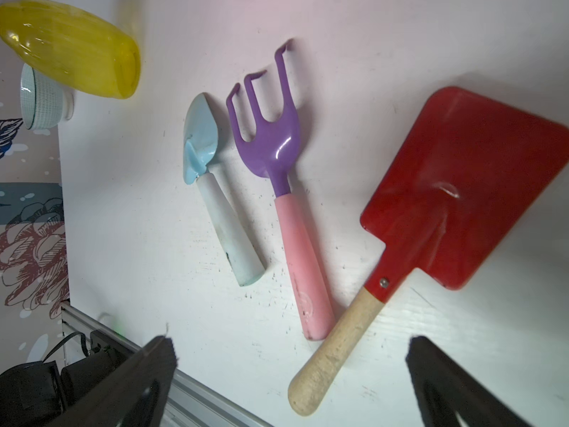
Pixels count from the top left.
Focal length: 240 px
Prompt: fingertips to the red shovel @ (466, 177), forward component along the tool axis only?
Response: 6.0 centimetres

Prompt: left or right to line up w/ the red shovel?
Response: right

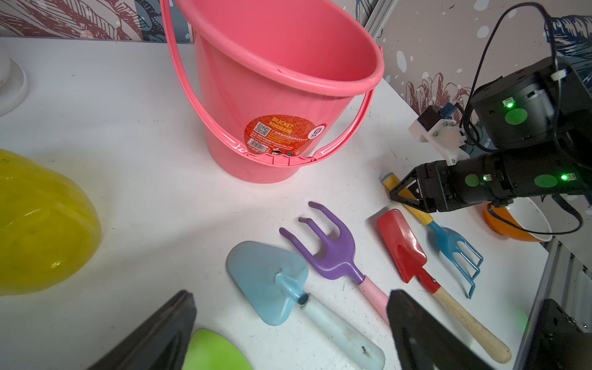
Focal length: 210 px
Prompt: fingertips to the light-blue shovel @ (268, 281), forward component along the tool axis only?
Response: 8.8 centimetres

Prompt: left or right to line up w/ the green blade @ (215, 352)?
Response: left

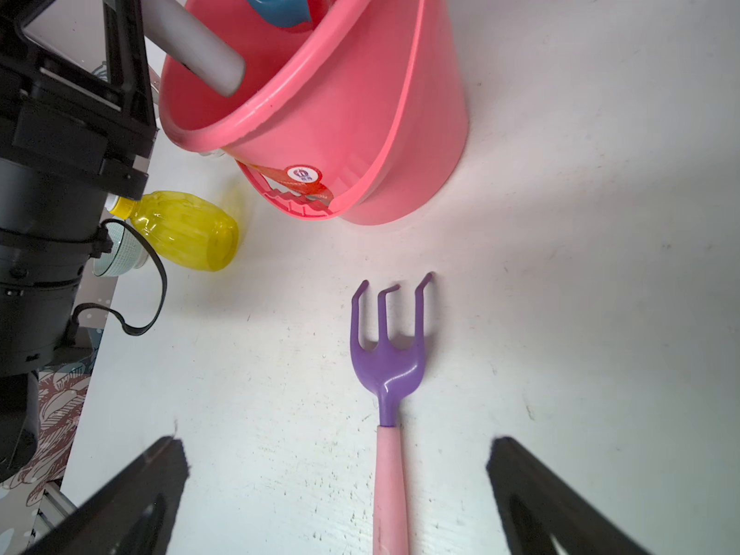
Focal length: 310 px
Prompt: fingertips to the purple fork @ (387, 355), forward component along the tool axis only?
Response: 13.0 centimetres

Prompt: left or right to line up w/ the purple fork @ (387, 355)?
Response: right

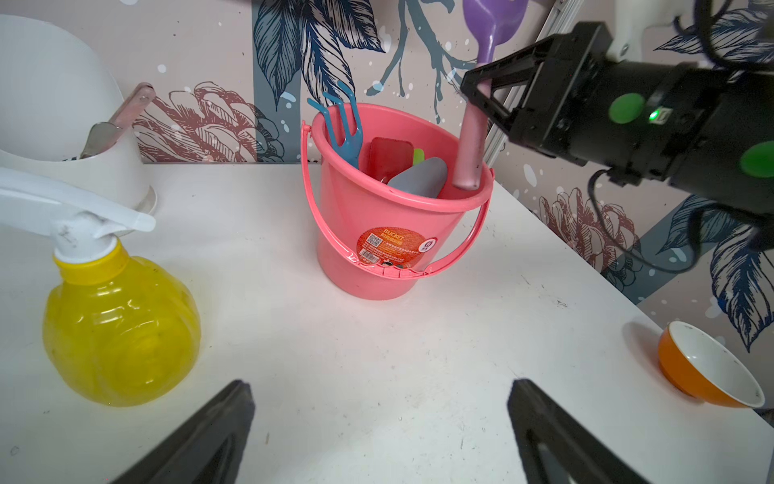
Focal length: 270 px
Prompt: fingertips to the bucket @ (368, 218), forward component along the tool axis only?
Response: 17.3 centimetres

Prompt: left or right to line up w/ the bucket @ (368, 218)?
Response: left

